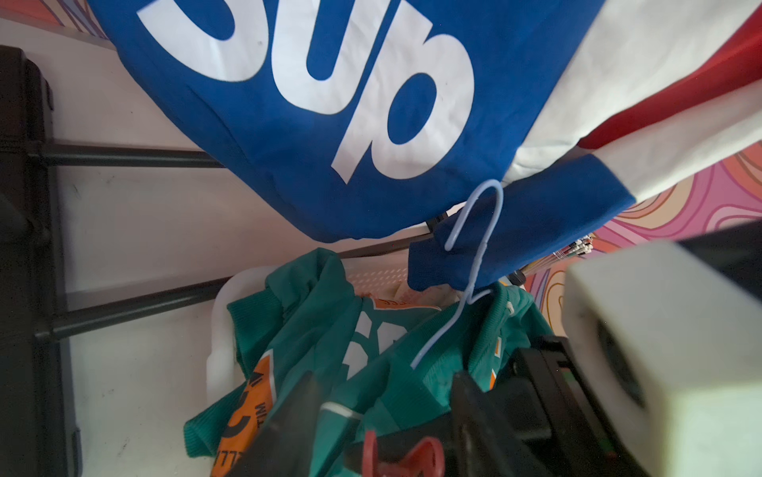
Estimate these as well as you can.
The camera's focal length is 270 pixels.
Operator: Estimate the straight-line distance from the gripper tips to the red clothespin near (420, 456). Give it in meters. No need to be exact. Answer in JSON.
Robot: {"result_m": 0.03}
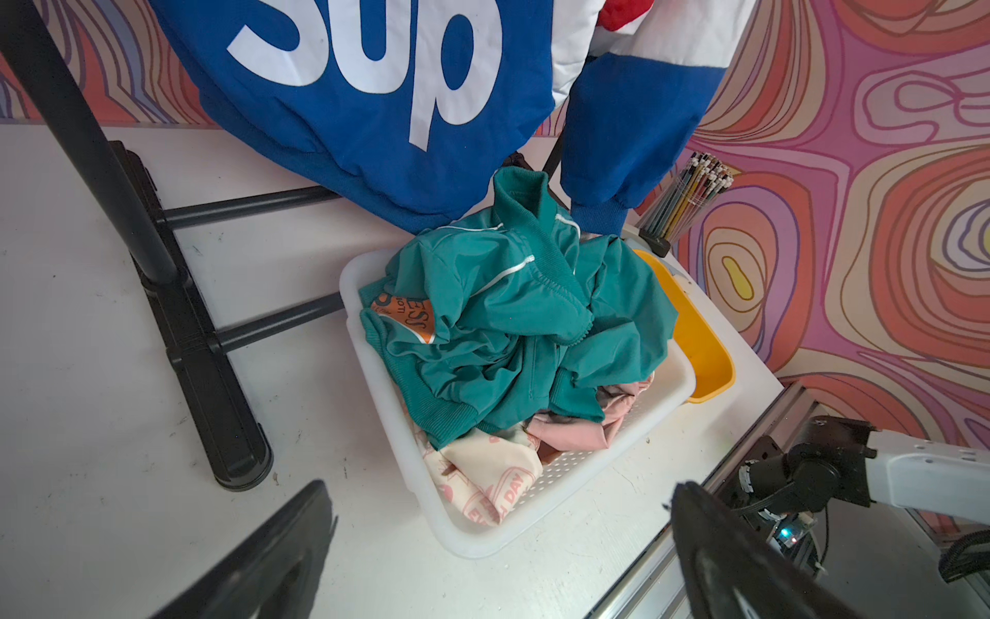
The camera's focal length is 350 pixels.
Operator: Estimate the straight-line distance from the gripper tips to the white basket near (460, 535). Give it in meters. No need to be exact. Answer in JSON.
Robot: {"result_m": 0.17}
